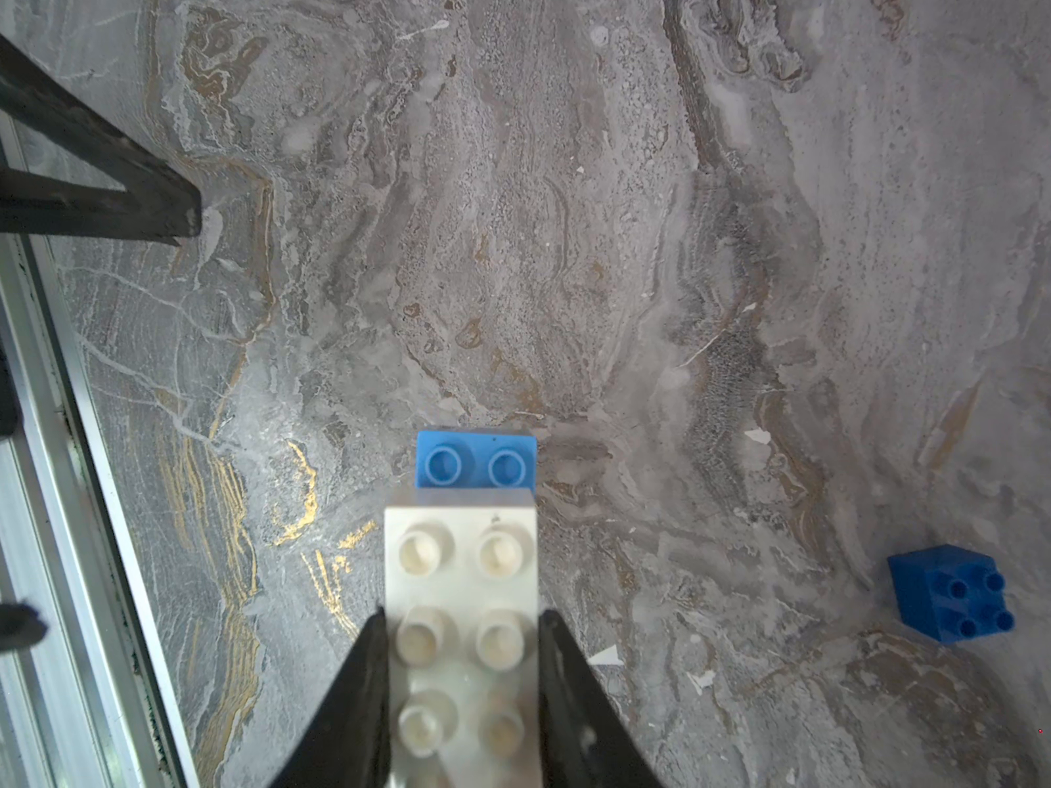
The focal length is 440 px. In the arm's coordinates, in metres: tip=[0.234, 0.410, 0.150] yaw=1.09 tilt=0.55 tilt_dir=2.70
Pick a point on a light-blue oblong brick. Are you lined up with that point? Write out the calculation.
Light-blue oblong brick: at (476, 462)
Going straight down, the gripper lands at: (469, 640)
Gap right in the image ≈ 0.001 m
Gap up in the image ≈ 0.034 m
Image right, in the arm's axes = (cos(yaw), sin(yaw)) = (cos(1.09), sin(1.09)) = (0.462, 0.887)
Image up, in the arm's axes = (-sin(yaw), cos(yaw)) = (-0.887, 0.462)
Move = gap right × image right + gap up × image up = 0.001 × (0.462, 0.887) + 0.034 × (-0.887, 0.462) = (-0.030, 0.017) m
Target = tip + move = (0.234, 0.410) + (-0.030, 0.017) = (0.204, 0.427) m
Length of the move = √((-0.030)² + 0.017²) = 0.034 m
Lined up (within 0.02 m)? 0.034 ≥ 0.02, so no
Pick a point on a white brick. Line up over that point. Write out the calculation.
White brick: at (462, 546)
Going straight down, the gripper lands at: (469, 640)
Gap right in the image ≈ -0.001 m
Gap up in the image ≈ 0.020 m
Image right, in the arm's axes = (cos(yaw), sin(yaw)) = (cos(1.09), sin(1.09)) = (0.462, 0.887)
Image up, in the arm's axes = (-sin(yaw), cos(yaw)) = (-0.887, 0.462)
Move = gap right × image right + gap up × image up = -0.001 × (0.462, 0.887) + 0.020 × (-0.887, 0.462) = (-0.018, 0.008) m
Target = tip + move = (0.234, 0.410) + (-0.018, 0.008) = (0.216, 0.418) m
Length of the move = √((-0.018)² + 0.008²) = 0.01970 m
Lined up already (within 0.02 m)? 0.01970 < 0.02, so yes
